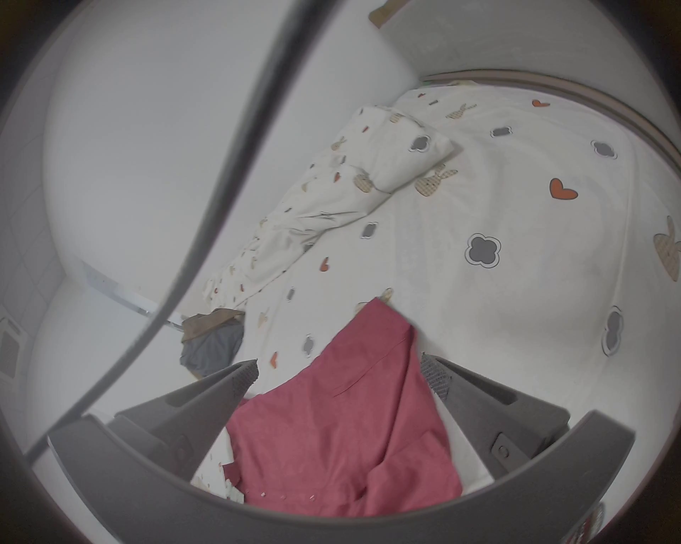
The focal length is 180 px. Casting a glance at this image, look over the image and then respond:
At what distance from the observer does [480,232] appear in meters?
0.20

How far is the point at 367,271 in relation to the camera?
33.1cm

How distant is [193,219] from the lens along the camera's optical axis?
97.6 centimetres

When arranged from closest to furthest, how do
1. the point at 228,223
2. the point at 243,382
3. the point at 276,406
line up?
the point at 243,382 < the point at 276,406 < the point at 228,223

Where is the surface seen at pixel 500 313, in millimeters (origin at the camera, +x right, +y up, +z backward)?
(170, -45, -152)

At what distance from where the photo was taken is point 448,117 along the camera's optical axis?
346mm

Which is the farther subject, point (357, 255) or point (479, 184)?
point (357, 255)

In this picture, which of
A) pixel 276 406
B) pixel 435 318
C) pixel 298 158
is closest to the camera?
pixel 435 318

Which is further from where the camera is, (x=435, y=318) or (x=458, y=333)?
(x=435, y=318)

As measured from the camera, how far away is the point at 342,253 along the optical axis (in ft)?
1.37

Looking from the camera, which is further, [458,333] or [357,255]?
[357,255]

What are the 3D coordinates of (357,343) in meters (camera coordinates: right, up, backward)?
(0.027, -0.109, -0.269)

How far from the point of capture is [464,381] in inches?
2.15

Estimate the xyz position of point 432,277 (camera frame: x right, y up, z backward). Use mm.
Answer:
(126, -8, -233)

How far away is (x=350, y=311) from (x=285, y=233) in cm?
35.5

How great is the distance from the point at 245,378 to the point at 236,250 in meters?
1.33

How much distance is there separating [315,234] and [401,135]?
1.111 feet

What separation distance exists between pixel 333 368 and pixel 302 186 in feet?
2.25

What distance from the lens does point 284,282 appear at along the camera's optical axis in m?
0.58

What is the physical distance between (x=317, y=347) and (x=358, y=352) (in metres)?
0.11

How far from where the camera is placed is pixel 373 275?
316 millimetres

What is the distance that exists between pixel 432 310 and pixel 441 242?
0.327ft

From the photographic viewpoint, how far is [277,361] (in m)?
0.41
